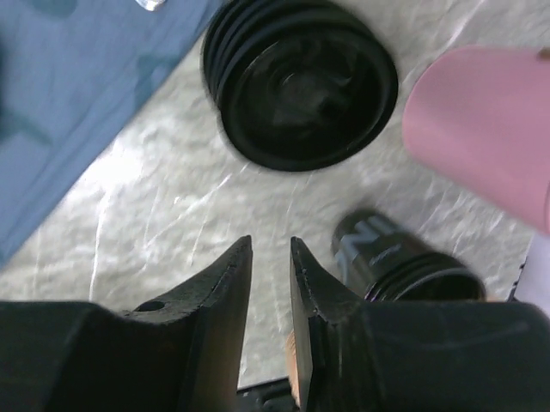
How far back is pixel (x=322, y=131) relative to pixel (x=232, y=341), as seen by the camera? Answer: 0.086 meters behind.
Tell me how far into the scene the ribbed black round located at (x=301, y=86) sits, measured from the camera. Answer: Roughly 0.175 meters from the viewpoint.
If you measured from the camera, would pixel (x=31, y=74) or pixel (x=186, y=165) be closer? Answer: The nearer one is pixel (x=31, y=74).
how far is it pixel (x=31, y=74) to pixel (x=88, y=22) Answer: It comes to 0.046 meters.
